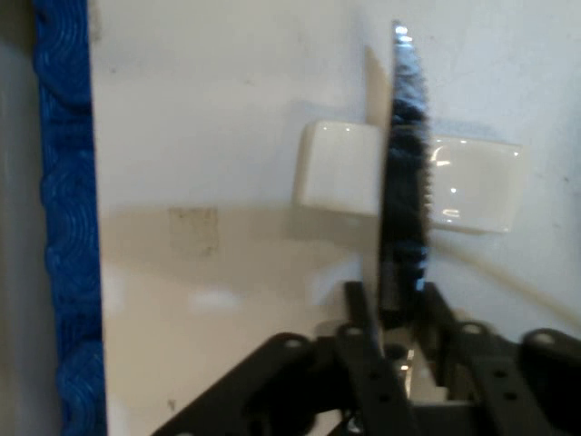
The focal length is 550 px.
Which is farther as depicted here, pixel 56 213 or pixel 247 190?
pixel 56 213

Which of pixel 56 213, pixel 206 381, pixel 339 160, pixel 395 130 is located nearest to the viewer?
pixel 395 130

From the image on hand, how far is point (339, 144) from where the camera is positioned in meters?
0.199

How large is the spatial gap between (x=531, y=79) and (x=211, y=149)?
122 millimetres

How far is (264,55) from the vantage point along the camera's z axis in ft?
0.685

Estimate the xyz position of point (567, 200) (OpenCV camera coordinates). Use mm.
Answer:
(103, -6, 206)

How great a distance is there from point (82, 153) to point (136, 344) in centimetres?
25.0

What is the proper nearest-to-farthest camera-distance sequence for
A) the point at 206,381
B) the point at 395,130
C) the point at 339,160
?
1. the point at 395,130
2. the point at 339,160
3. the point at 206,381

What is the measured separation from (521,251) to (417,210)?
0.063 meters

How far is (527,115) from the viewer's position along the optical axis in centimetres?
20.4

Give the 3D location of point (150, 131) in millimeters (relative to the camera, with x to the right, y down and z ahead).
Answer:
(-55, -34, 214)

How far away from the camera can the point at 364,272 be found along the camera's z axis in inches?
8.43

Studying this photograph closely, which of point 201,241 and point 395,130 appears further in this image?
point 201,241

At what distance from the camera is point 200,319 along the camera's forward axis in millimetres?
220

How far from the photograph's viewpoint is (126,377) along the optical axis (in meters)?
0.224

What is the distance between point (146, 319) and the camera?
221 mm

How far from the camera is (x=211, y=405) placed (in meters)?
0.109

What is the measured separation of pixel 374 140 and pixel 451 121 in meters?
0.031

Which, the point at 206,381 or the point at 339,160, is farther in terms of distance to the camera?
the point at 206,381

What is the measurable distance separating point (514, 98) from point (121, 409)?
196 millimetres

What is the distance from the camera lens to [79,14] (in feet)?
1.409

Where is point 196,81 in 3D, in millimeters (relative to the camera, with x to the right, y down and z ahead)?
(-36, -52, 211)

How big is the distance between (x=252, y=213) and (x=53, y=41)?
12.24 inches
